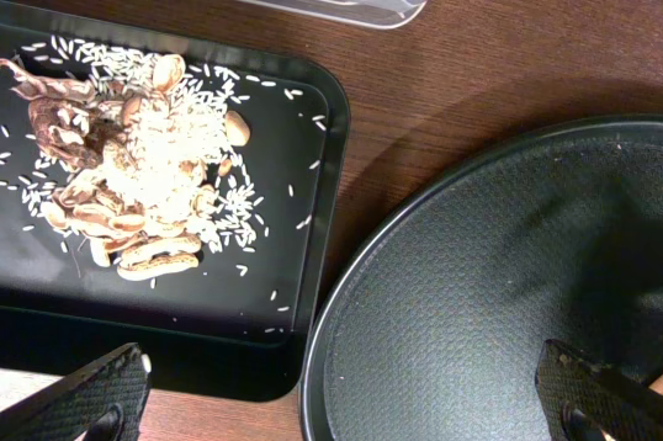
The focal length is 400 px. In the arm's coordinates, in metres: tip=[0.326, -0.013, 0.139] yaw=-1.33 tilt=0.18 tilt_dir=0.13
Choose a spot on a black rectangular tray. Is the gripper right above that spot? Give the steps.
Black rectangular tray: pixel (210, 325)
Going straight down, the gripper lands at: (339, 209)
Offset right in the picture: about -0.084 m
Offset up in the picture: about -0.077 m
Picture right, in the arm's axes = (cos(yaw), sin(yaw)) = (cos(-1.33), sin(-1.33)) = (0.238, -0.971)
Picture up, in the arm's axes = (-sin(yaw), cos(yaw)) = (0.971, 0.238)
Move = offset right * picture right + offset up * picture up = -0.084 * (0.238, -0.971) + (-0.077) * (0.971, 0.238) = (-0.095, 0.063) m
Goal = tip + move = (0.326, -0.013) + (-0.095, 0.063) = (0.231, 0.050) m
Length of the move = sqrt((-0.095)^2 + 0.063^2) = 0.114 m
Lined up (within 0.02 m)? 0.114 >= 0.02, so no
